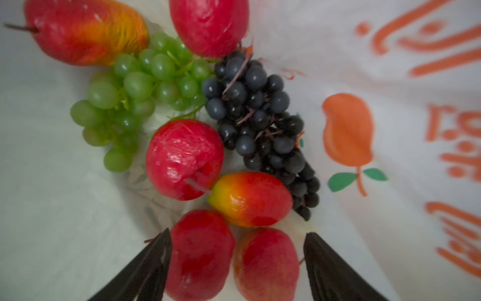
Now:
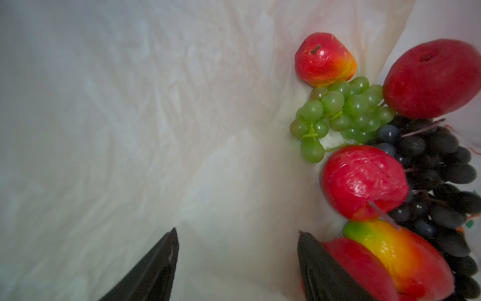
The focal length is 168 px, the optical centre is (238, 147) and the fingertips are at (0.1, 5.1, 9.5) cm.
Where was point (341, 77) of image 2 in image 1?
[126, 45]
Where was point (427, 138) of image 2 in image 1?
[243, 79]
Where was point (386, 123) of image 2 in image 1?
[208, 77]
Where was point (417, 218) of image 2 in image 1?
[270, 155]
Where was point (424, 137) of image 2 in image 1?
[241, 80]
